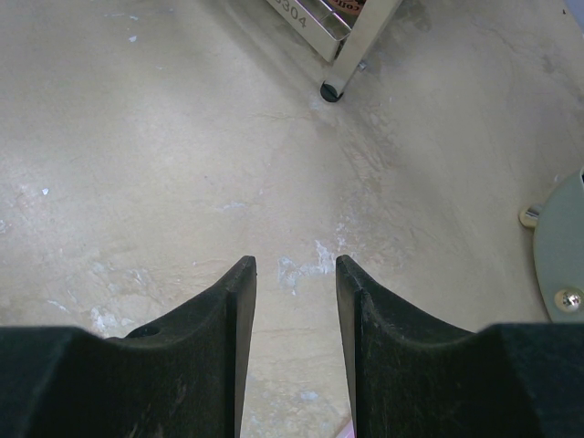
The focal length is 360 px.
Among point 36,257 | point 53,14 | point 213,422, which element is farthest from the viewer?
point 53,14

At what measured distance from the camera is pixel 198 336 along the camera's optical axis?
0.232 feet

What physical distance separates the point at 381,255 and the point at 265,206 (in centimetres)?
12.4

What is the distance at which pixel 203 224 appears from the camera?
1.083 feet

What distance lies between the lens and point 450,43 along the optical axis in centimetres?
39.7

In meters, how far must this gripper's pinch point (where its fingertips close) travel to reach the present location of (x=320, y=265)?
0.196

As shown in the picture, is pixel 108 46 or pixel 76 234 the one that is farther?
pixel 108 46

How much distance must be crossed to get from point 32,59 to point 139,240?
194 mm

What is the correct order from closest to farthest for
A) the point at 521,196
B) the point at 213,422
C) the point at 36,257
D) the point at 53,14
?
the point at 213,422 < the point at 36,257 < the point at 53,14 < the point at 521,196

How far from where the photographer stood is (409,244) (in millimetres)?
359

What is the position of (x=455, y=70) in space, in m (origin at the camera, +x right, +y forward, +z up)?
(0.175, 0.393, 0.170)

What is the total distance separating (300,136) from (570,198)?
0.245 metres

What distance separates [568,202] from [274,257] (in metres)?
0.262

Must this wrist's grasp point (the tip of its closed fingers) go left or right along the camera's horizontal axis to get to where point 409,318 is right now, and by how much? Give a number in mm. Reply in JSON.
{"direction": "right", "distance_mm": 27}

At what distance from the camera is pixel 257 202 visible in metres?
0.341

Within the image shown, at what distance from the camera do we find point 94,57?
0.334m

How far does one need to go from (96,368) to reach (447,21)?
477mm

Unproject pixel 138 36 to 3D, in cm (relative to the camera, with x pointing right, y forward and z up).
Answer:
(-15.5, 34.3, 18.2)

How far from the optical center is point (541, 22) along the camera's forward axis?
1.380 feet

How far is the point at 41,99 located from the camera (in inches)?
12.66

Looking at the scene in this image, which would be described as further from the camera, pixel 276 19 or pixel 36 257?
pixel 276 19

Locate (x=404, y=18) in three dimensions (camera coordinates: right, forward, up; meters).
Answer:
(0.118, 0.392, 0.226)

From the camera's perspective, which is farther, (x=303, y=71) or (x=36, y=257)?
(x=303, y=71)

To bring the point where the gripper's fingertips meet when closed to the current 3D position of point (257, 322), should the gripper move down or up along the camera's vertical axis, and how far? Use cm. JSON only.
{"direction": "down", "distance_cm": 7.4}

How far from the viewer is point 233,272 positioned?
0.122m

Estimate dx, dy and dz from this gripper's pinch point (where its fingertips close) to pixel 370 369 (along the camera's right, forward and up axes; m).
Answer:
(0.017, -0.071, -0.016)

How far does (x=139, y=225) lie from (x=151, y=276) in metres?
0.046
